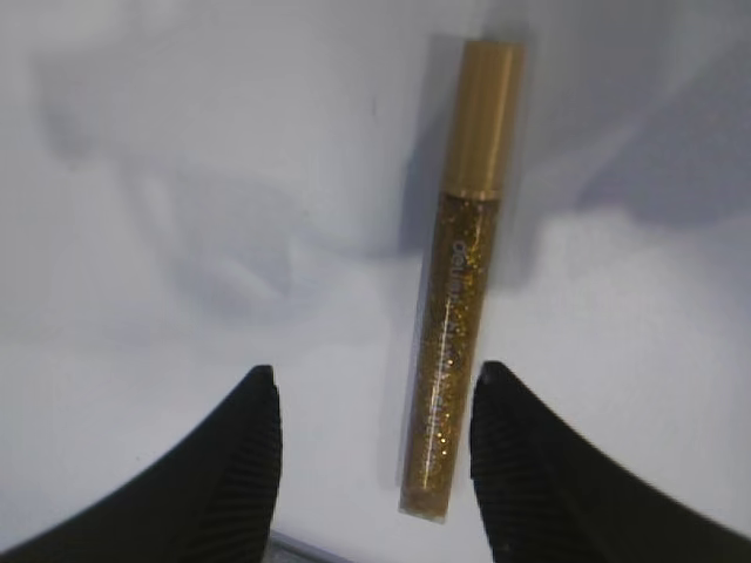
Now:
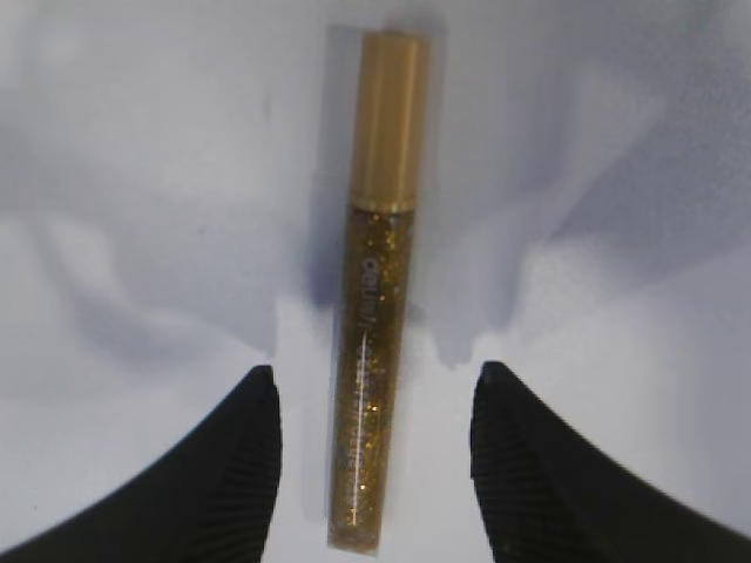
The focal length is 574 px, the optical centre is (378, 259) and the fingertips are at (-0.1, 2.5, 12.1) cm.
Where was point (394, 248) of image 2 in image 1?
[481, 232]
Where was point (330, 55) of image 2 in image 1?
[432, 61]
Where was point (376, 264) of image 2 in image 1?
[464, 246]
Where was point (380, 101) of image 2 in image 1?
[477, 100]
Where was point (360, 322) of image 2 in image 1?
[446, 298]
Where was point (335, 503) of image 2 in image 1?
[409, 469]
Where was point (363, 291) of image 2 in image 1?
[450, 270]
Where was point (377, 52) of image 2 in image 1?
[476, 59]
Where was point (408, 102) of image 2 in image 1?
[502, 102]
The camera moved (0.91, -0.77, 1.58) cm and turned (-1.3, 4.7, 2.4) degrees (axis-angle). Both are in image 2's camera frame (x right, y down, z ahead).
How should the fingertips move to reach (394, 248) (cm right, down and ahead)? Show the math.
In image 1: (481, 232)
Lens distortion: small
With the camera's turn undone = (481, 232) rotated by (1.3, -4.7, -2.4) degrees = (432, 216)
Disparity in x = 432 - 394 = 38 px
Pixels from centre = 432 - 378 = 54 px
Depth = (focal length * move right - pixels from centre * move ahead) / disparity = (574 * 0.91 - 54 * 1.58) / 38 = (522.34 - 85.32) / 38 = 437.02 / 38 = 11.5 cm
Right of the camera = (x - centre x) * depth / focal length = (394 - 378) * 11.5 / 574 = 0.3 cm
Down from the camera = (y - centre y) * depth / focal length = (248 - 259) * 11.5 / 574 = -0.2 cm
From the fingertips = (right, down, depth) - fingertips = (0.3, -0.2, 11.5) - (-0.1, 2.5, 12.1) = (0.4, -2.7, -0.6) cm
Would closing now pinch that exact spot? no
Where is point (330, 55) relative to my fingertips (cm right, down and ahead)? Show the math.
In image 1: (432, 61)
Lens distortion: small
With the camera's turn undone = (432, 61) rotated by (1.3, -4.7, -2.4) degrees = (376, 46)
Disparity in x = 376 - 330 = 46 px
Pixels from centre = 376 - 378 = -2 px
Depth = (focal length * move right - pixels from centre * move ahead) / disparity = (574 * 0.91 - (-2) * 1.58) / 46 = (522.34 - (-3.16)) / 46 = 525.5 / 46 = 11.4 cm
Right of the camera = (x - centre x) * depth / focal length = (330 - 378) * 11.4 / 574 = -1.0 cm
Down from the camera = (y - centre y) * depth / focal length = (55 - 259) * 11.4 / 574 = -4.1 cm
From the fingertips = (right, down, depth) - fingertips = (-1.0, -4.1, 11.4) - (-0.1, 2.5, 12.1) = (-0.9, -6.6, -0.7) cm
Would closing now pinch that exact spot? no
